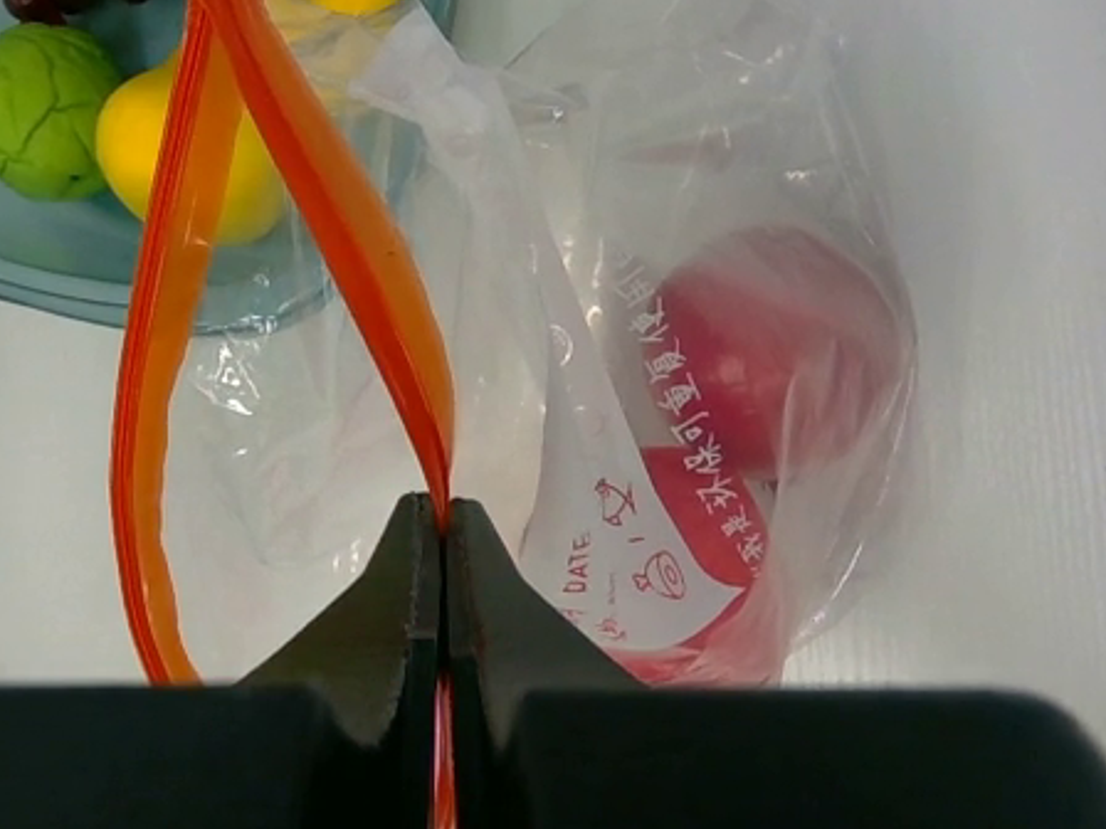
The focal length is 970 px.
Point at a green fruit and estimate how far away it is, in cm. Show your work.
Pixel: (30, 94)
Edge pixels: (19, 191), (46, 25)
Span in the image = √((46 − 19)² + (191 − 25)²) = 168 px
Actual span ≈ 6.6 cm
Distance from the camera = focal length × actual span / span in the image = 970 × 6.6 / 168 = 38.1 cm
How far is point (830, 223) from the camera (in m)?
0.327
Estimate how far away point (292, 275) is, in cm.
31.8
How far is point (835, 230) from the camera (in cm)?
32.5
